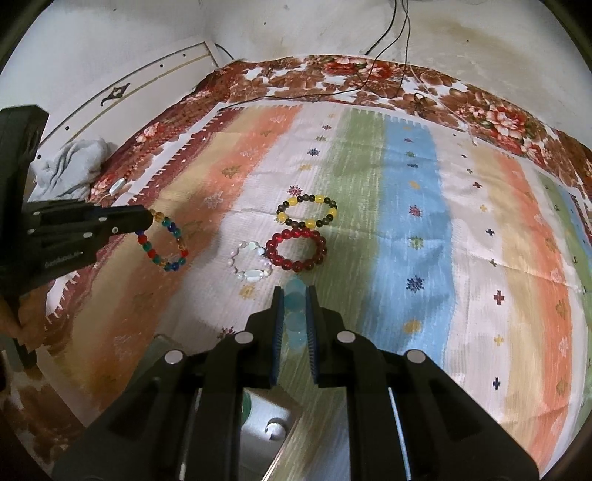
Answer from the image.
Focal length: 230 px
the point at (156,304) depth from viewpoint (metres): 0.245
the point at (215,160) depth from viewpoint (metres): 0.438
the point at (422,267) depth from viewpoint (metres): 0.251
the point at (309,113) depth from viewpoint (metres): 0.523
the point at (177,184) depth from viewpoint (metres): 0.407
